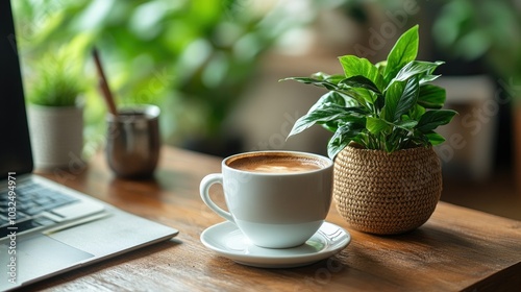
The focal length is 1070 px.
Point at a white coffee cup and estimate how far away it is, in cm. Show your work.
Location: (274, 195)
Edges: (200, 191), (330, 198)
Apparent size = √((330 - 200)² + (198 - 191)²) = 130 px
True size ≈ 12.9 cm
Depth = focal length · true size / apparent size = 1070 · 12.9 / 130 = 106.2 cm
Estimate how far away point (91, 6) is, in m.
1.921
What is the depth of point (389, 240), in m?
1.138
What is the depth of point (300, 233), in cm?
106.7
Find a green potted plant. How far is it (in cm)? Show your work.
Location: (383, 137)
Edges: (388, 233), (398, 39)
Apparent size = √((398 - 388)² + (233 - 39)²) = 194 px
True size ≈ 20.4 cm
Depth = focal length · true size / apparent size = 1070 · 20.4 / 194 = 112.5 cm
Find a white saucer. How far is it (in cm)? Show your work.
Location: (274, 257)
Edges: (201, 241), (344, 247)
Apparent size = √((344 - 201)² + (247 - 241)²) = 143 px
True size ≈ 14.5 cm
Depth = focal length · true size / apparent size = 1070 · 14.5 / 143 = 108.5 cm
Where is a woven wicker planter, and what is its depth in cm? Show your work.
Location: (387, 188)
Edges: (333, 191), (441, 186)
Apparent size = √((441 - 333)² + (191 - 186)²) = 108 px
True size ≈ 11.3 cm
Depth = focal length · true size / apparent size = 1070 · 11.3 / 108 = 112.0 cm
